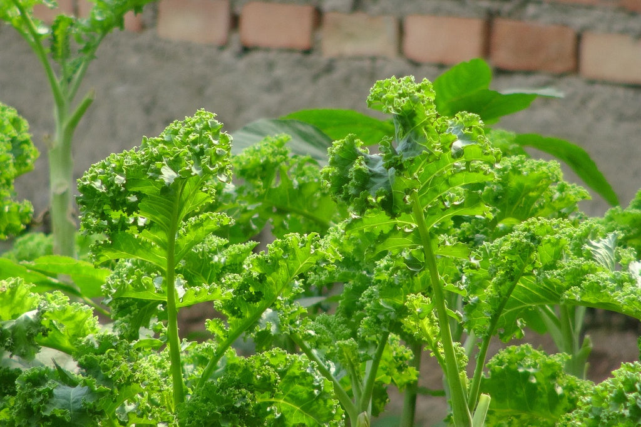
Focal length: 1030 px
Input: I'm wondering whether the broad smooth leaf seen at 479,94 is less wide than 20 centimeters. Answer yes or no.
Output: Yes.
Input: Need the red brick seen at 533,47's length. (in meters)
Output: Approx. 0.233 meters.
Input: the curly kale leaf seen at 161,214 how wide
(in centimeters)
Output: Approx. 18.3 centimeters.
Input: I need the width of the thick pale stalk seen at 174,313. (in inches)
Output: Approx. 0.4 inches.
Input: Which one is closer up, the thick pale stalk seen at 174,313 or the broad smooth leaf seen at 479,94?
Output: The thick pale stalk.
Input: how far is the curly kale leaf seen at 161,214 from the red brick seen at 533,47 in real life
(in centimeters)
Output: Approx. 189.5 centimeters.
